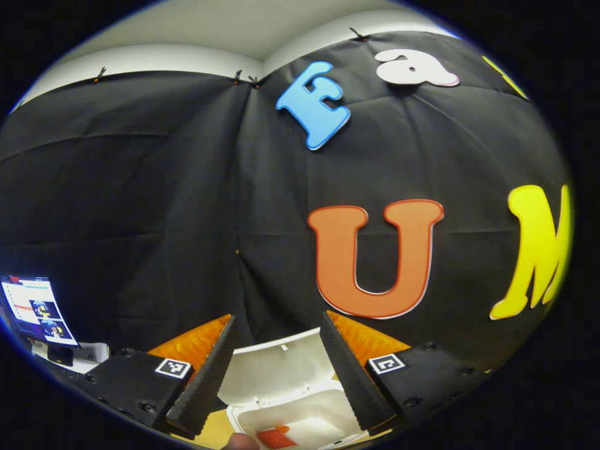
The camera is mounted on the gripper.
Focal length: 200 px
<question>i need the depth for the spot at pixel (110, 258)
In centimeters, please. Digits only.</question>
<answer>39.4</answer>
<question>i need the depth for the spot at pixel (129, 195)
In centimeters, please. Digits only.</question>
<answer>43.0</answer>
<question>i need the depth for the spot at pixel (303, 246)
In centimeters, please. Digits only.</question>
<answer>52.5</answer>
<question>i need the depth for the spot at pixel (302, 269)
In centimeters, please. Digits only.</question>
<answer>51.9</answer>
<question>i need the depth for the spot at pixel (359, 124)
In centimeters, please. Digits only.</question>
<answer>43.3</answer>
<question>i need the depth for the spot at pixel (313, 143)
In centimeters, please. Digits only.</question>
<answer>52.2</answer>
